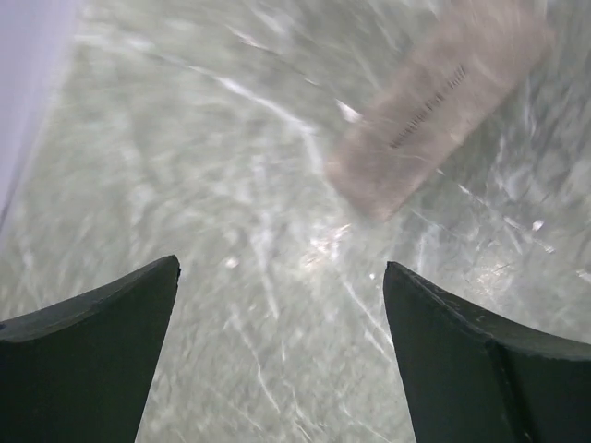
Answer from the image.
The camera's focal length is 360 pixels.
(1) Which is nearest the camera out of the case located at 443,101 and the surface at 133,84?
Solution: Looks like the case located at 443,101.
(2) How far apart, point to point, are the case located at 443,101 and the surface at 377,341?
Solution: My estimate is 20.3 centimetres.
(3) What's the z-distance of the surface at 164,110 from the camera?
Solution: It's about 34.9 centimetres away.
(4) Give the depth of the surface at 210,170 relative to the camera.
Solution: I'd say 34.4 centimetres.
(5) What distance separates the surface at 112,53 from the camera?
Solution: Close to 35.8 centimetres.
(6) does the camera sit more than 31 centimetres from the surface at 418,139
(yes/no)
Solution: No.
